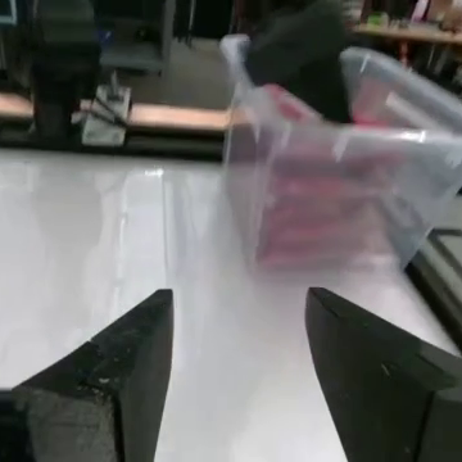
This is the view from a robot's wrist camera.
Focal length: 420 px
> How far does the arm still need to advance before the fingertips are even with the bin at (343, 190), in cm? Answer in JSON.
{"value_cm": 21.0}
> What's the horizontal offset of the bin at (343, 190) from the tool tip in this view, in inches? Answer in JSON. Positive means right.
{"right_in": 3.9}
